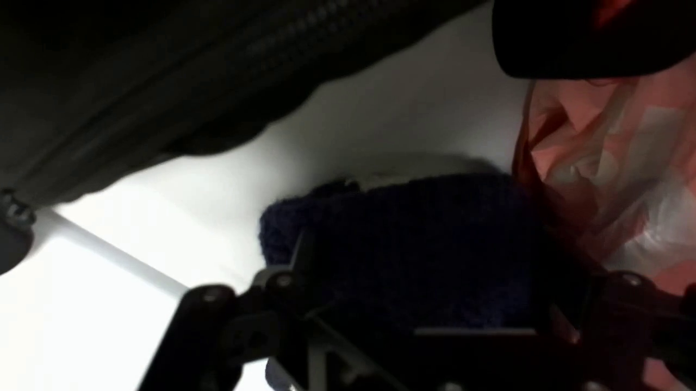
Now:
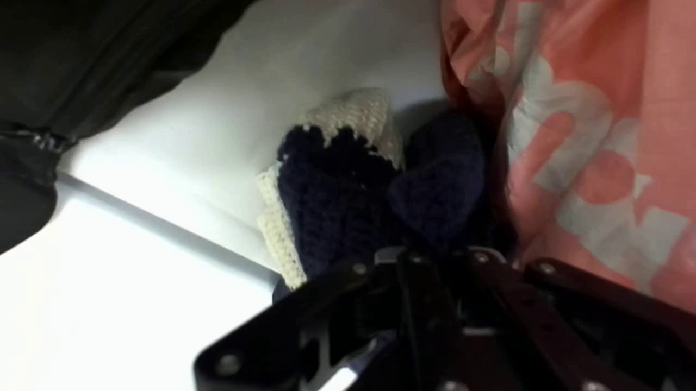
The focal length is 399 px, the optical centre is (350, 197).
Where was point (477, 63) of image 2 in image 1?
[570, 161]
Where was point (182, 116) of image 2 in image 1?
[203, 166]
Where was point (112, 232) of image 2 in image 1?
[98, 276]
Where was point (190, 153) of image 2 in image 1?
[204, 206]
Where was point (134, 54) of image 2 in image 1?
[134, 134]
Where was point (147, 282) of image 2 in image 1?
[129, 330]
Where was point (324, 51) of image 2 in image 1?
[386, 117]
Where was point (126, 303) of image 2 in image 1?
[102, 348]
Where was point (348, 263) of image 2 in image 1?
on the gripper
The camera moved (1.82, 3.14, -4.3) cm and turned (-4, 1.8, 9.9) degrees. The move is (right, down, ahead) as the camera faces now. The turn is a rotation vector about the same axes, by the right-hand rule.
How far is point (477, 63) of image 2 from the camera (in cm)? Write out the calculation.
Same point in image 1: (570, 161)
Lens distortion: small
Corrected for the turn = (570, 161) rotated by (4, -1.8, -9.9) degrees = (545, 97)
Shift in x = 545 − 477 = 68 px
Pixels from centre = 545 − 350 = 195 px
Depth = (focal length × move right − pixels from centre × move ahead) ÷ shift = (399 × 1.82 − 195 × (-4.3)) ÷ 68 = (726.18 − (-838.5)) ÷ 68 = 1564.68 ÷ 68 = 23.0 cm
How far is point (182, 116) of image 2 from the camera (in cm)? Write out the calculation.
Same point in image 1: (203, 166)
Lens distortion: small
Corrected for the turn = (203, 166) rotated by (4, -1.8, -9.9) degrees = (182, 165)
Shift in y = 165 − 116 = 49 px
Pixels from centre = 165 − 197 = -32 px
Depth = (focal length × move down − pixels from centre × move ahead) ÷ shift = (399 × 3.14 − (-32) × (-4.3)) ÷ 49 = (1252.86 − 137.6) ÷ 49 = 1115.26 ÷ 49 = 22.8 cm
